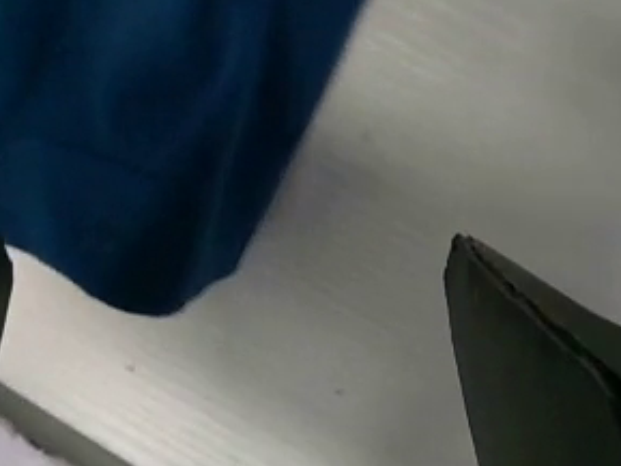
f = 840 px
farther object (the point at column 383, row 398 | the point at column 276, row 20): the point at column 383, row 398
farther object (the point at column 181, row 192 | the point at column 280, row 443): the point at column 280, row 443
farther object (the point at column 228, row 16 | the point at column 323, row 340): the point at column 323, row 340
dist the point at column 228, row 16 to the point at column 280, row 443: 11.7cm
